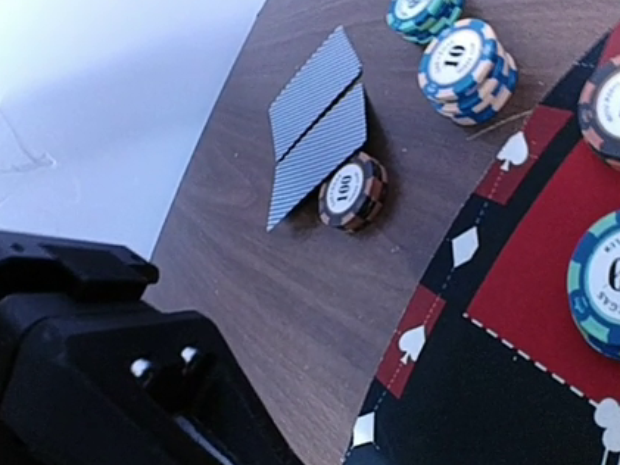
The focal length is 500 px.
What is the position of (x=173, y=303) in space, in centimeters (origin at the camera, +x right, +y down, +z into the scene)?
(-11.5, 5.9, 40.7)

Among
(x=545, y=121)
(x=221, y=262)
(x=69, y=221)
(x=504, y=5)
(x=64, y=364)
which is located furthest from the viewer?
(x=69, y=221)

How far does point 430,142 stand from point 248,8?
0.365 metres

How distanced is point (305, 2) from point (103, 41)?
0.219m

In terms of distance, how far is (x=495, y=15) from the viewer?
0.210 metres

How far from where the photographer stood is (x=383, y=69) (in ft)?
0.882

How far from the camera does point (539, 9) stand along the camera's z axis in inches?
7.42

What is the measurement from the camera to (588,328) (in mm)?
123

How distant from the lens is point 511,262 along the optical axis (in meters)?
0.163

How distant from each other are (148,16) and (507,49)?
398 mm

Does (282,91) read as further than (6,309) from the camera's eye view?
Yes

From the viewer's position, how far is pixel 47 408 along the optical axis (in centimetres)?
7.4

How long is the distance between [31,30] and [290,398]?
0.443 meters

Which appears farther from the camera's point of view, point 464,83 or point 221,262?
point 221,262

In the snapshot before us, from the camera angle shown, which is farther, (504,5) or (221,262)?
(221,262)

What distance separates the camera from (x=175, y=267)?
1.399 feet

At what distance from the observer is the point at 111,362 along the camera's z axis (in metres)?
0.082

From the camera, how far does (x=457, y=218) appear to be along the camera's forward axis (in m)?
0.190

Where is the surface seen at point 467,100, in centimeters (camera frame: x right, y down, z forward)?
(6.3, -5.4, 19.0)

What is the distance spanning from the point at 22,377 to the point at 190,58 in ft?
1.576

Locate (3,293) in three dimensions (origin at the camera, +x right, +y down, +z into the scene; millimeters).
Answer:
(-58, 11, 82)

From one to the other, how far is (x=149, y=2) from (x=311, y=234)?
0.351 metres

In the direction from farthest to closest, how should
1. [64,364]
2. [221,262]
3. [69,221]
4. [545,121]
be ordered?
1. [69,221]
2. [221,262]
3. [545,121]
4. [64,364]
